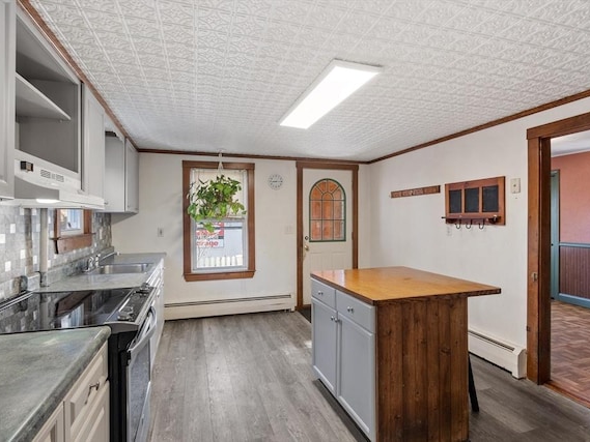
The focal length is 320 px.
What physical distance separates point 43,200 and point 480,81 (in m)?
2.58

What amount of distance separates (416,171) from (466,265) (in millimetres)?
1335

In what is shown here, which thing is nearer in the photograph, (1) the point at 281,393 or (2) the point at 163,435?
(2) the point at 163,435

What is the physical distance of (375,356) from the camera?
179 centimetres

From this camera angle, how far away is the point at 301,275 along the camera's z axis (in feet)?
15.6

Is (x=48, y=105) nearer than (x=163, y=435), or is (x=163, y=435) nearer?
(x=48, y=105)

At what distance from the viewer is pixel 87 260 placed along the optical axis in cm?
283

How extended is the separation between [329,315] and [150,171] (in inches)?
121

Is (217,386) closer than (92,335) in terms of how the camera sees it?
No

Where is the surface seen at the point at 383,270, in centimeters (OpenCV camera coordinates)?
(74, 42, 271)

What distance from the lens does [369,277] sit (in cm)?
238

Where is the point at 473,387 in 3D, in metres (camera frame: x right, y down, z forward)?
(1.22, 1.15, 2.23)

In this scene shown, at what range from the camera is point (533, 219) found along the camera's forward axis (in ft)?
8.79

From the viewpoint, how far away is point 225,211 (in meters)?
3.97

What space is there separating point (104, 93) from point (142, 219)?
6.84ft

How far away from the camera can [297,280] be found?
4721mm

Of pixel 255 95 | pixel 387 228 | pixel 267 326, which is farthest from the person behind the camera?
pixel 387 228

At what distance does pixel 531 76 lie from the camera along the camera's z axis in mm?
2078

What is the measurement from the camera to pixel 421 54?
179cm

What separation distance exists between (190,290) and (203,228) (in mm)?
844

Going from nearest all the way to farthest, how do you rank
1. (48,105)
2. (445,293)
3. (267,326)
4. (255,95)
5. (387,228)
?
1. (48,105)
2. (445,293)
3. (255,95)
4. (267,326)
5. (387,228)

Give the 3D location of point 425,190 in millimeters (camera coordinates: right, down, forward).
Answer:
(1572, -363, 3907)

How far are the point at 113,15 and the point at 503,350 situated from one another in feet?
12.0
